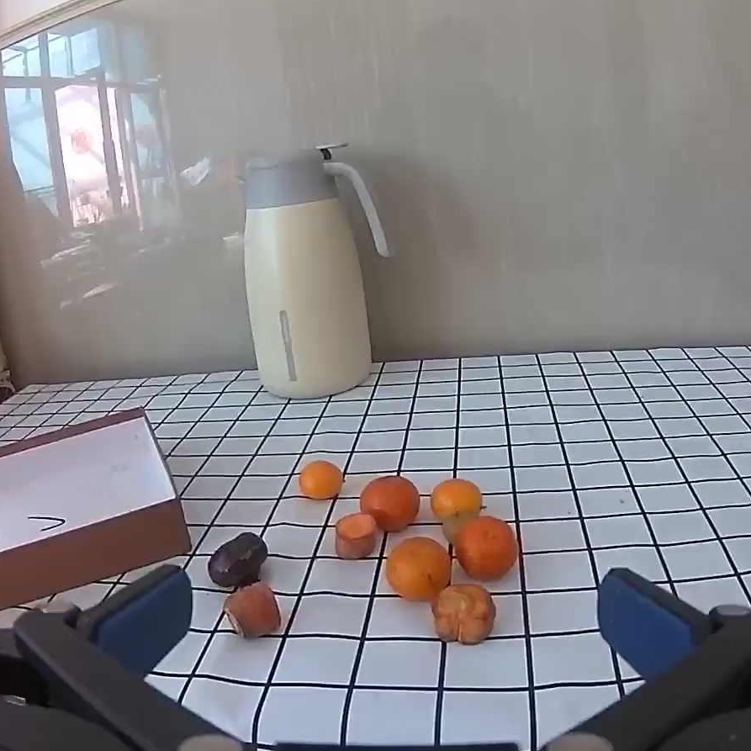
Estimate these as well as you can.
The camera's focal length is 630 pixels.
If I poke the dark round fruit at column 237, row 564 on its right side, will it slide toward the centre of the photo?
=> no
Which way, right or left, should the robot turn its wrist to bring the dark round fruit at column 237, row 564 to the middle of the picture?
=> left
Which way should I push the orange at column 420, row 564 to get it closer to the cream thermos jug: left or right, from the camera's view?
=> left
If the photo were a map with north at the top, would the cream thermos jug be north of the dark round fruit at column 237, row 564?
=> yes
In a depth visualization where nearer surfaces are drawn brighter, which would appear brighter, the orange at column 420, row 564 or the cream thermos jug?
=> the orange
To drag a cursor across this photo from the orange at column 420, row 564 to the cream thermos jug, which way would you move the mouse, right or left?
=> left
